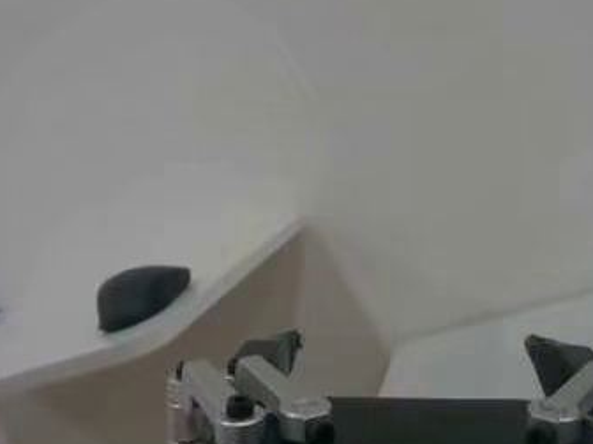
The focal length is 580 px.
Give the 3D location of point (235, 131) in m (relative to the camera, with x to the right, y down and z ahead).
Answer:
(-0.074, -0.115, 0.753)

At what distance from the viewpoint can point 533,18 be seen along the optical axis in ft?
1.955

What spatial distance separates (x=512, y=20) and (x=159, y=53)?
43.1cm

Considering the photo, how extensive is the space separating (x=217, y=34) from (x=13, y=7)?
279mm

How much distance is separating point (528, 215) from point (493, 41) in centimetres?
20.9

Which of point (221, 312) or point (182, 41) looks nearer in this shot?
point (182, 41)

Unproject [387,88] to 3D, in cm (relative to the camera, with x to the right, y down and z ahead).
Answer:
(10.8, -15.7, 67.3)

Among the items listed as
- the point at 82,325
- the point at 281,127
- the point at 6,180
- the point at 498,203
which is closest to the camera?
the point at 82,325

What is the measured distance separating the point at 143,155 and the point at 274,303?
263 millimetres

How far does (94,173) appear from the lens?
2.760 ft

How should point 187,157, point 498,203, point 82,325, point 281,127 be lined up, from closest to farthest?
1. point 82,325
2. point 498,203
3. point 281,127
4. point 187,157

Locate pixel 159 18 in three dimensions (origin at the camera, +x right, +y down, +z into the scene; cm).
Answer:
(-16.4, -25.0, 73.7)

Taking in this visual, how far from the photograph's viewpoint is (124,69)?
2.547ft

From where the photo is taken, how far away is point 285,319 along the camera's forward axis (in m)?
0.815

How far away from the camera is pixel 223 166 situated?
30.49 inches

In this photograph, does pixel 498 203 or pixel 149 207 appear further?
pixel 149 207

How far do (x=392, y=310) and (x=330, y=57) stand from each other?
0.333 metres

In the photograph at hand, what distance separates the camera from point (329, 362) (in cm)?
81.5

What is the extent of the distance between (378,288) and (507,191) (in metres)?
0.210

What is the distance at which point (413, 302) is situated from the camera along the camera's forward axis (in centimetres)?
74.6

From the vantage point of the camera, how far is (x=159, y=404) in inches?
36.63

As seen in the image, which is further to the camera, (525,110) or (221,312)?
(221,312)

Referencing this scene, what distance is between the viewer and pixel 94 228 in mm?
870
